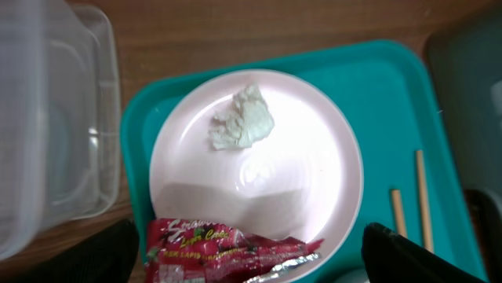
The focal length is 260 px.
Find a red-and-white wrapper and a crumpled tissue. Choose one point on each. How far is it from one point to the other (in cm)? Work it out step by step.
Red-and-white wrapper: pixel (227, 251), depth ≈ 18.9 cm
Crumpled tissue: pixel (244, 118), depth ≈ 22.9 cm
Difference across the image ≈ 10.3 cm
Depth difference = 22.9 − 18.9 = 4.0 cm
Distance = √(difference across the image² + depth difference²) = √(10.3² + 4.0²) = 11.0 cm
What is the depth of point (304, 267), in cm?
21.9
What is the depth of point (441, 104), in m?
0.270
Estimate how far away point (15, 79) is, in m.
0.132
